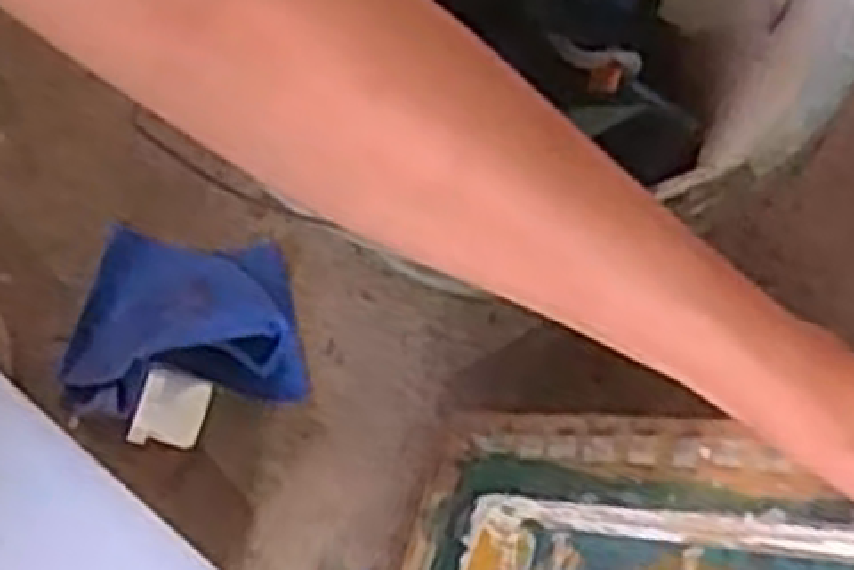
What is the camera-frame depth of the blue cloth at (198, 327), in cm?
57.8
